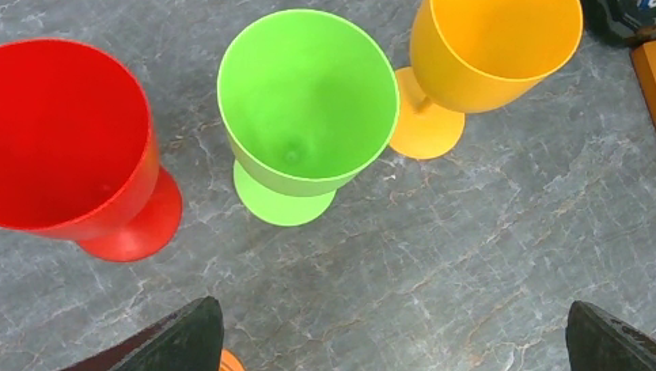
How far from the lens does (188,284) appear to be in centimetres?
41.3

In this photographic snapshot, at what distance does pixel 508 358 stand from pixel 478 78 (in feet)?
0.780

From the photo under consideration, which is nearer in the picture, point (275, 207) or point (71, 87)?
point (71, 87)

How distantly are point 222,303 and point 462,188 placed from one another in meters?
0.200

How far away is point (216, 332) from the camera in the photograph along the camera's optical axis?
14.6 cm

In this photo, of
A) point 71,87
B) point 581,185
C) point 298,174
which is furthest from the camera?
point 581,185

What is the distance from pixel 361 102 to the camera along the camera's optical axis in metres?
0.320

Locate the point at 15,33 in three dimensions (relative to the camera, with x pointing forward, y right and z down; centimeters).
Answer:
(43.6, -20.8, -10.1)

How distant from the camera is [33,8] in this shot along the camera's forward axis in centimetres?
44.1

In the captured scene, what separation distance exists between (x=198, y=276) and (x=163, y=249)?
0.030 metres

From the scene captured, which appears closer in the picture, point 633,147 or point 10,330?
point 10,330

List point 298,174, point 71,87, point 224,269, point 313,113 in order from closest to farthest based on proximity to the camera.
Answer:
point 71,87, point 313,113, point 298,174, point 224,269

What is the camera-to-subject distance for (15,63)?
0.276 metres

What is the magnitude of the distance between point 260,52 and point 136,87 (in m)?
0.062

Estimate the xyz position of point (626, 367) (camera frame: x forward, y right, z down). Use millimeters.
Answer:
(100, 56, 34)

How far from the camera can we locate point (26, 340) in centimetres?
39.4

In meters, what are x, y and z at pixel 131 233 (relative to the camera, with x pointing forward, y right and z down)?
(0.405, -0.128, 0.033)

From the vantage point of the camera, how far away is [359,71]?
12.18 inches

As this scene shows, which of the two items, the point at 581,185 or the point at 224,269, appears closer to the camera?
the point at 224,269

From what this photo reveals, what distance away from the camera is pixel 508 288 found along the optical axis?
1.447 feet

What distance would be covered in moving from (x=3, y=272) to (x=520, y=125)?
387 mm

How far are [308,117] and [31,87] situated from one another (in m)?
0.146

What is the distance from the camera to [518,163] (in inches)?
18.28
